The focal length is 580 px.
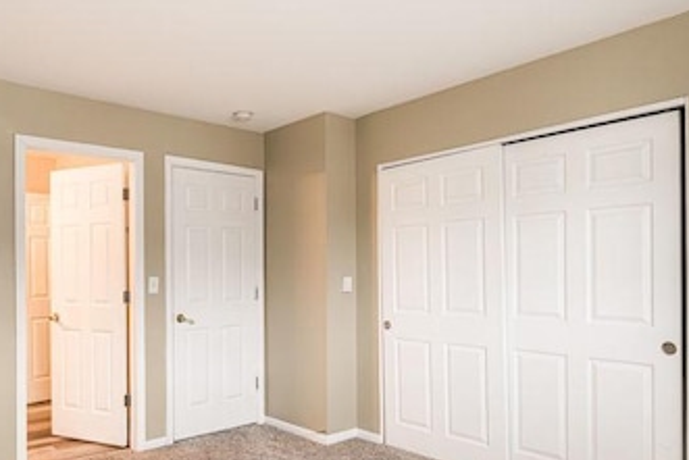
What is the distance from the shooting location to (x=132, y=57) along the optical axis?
3.20 m

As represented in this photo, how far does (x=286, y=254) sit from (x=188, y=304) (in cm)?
88

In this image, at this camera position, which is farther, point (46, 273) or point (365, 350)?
point (46, 273)

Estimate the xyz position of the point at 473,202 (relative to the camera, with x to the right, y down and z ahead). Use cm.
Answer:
(79, -16, 384)

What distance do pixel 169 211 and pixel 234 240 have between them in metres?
0.62

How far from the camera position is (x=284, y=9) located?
2.78m

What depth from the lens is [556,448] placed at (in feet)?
11.1

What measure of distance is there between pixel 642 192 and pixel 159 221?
302cm

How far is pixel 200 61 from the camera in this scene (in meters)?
3.31

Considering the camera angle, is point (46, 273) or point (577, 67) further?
point (46, 273)

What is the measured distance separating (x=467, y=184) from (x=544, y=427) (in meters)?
1.54

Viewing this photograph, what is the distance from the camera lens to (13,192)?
342 centimetres

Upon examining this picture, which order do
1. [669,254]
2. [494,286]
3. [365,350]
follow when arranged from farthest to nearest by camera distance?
[365,350]
[494,286]
[669,254]

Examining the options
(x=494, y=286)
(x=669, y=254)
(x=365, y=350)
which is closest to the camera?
(x=669, y=254)

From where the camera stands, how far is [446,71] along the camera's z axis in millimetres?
3714

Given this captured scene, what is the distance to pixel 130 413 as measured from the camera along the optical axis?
157 inches

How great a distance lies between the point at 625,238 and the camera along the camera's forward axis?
10.5 feet

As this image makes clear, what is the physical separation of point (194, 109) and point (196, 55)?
102 centimetres

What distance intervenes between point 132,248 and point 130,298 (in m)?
0.36

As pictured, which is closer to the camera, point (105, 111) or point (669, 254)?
point (669, 254)

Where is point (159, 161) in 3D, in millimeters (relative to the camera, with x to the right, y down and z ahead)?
(-1383, -500, 4203)

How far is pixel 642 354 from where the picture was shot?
3.11 metres

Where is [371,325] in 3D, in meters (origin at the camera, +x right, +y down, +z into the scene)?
(0.18, 0.73, 4.42)
